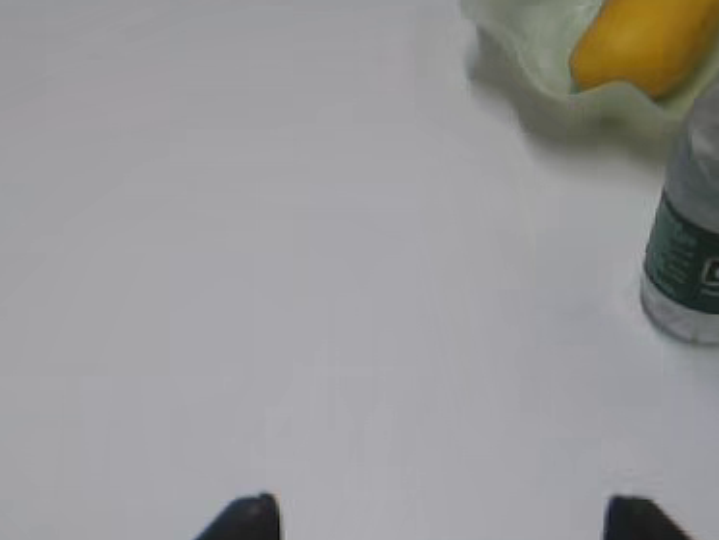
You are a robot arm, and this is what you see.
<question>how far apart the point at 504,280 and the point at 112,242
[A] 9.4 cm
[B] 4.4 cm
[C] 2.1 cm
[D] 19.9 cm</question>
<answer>[D]</answer>
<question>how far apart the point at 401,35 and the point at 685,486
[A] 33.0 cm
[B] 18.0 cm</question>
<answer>[A]</answer>
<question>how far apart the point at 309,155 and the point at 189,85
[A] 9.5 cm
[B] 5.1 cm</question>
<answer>[A]</answer>
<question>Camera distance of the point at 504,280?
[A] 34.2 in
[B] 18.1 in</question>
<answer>[B]</answer>
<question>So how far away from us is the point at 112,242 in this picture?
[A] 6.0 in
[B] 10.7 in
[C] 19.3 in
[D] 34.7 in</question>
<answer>[C]</answer>
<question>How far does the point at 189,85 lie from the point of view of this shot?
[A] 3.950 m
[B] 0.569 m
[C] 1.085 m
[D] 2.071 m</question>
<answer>[B]</answer>
